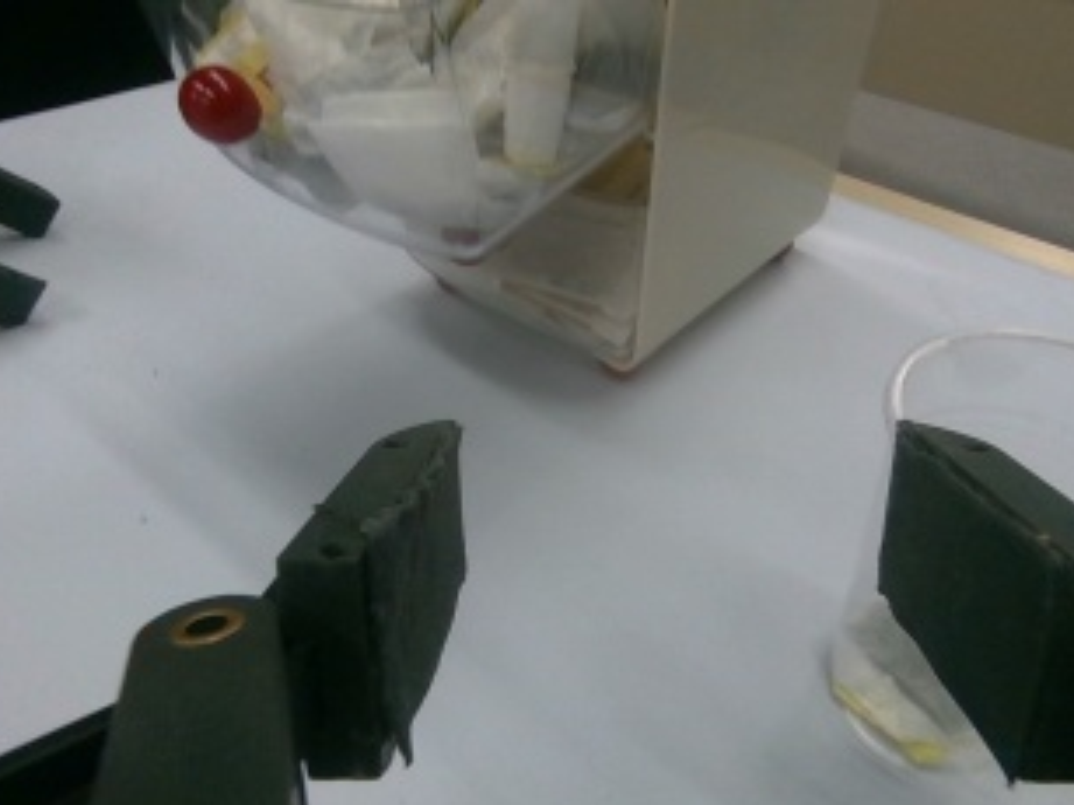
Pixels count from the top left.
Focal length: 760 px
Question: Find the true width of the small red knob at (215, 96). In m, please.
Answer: 0.017 m

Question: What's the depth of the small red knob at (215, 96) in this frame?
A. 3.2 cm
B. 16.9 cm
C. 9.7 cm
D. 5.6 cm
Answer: B

